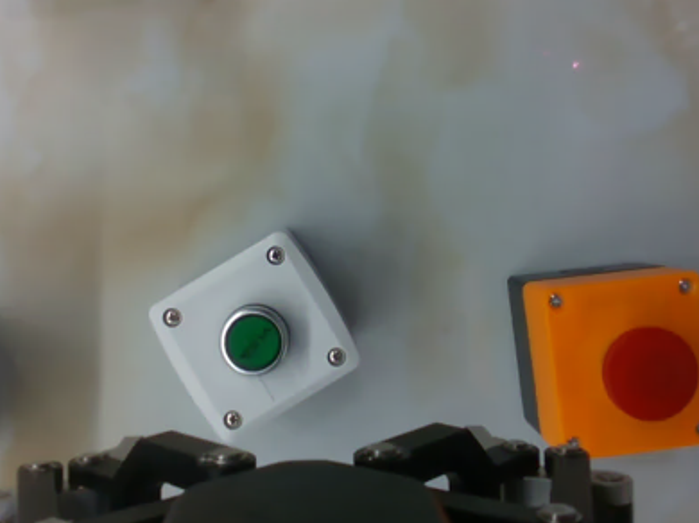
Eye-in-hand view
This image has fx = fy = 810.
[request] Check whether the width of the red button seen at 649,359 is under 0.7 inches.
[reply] No.
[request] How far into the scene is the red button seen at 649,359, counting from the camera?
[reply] 34.1 centimetres.
